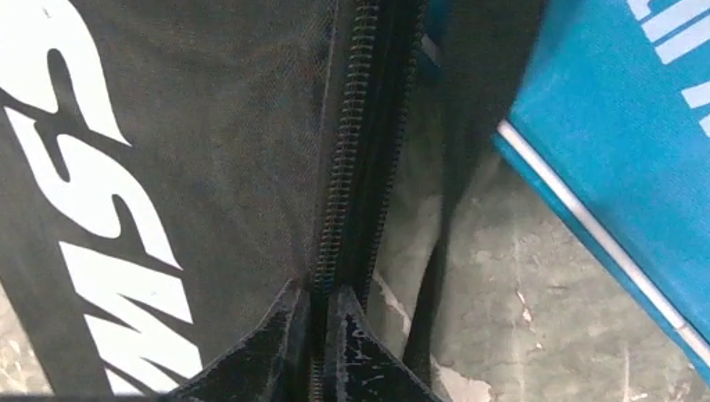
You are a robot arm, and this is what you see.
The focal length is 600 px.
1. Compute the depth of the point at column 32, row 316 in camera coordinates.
25.1 centimeters
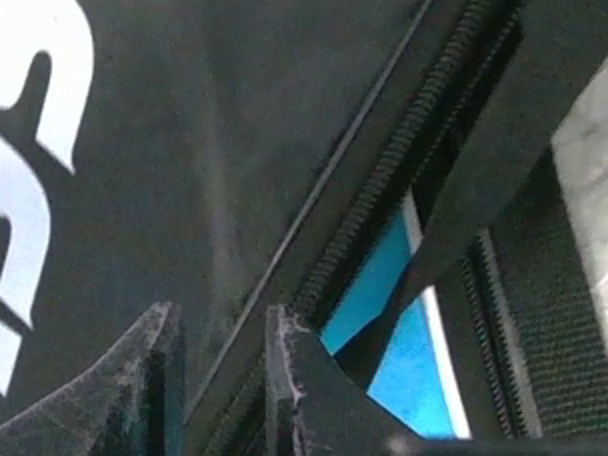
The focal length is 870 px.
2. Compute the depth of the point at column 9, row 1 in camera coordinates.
20.6 centimeters
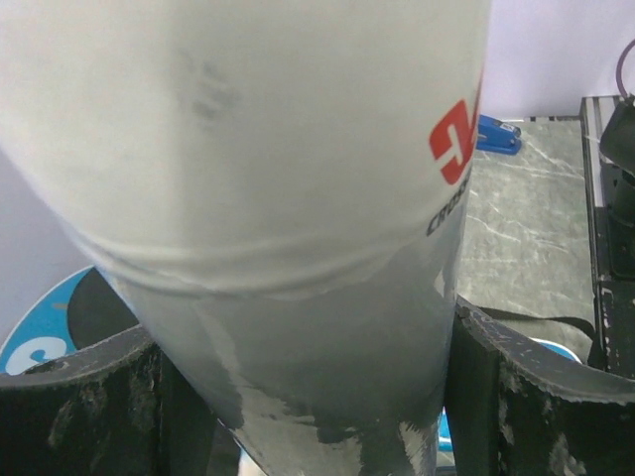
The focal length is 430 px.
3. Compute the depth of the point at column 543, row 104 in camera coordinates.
70.2 centimeters
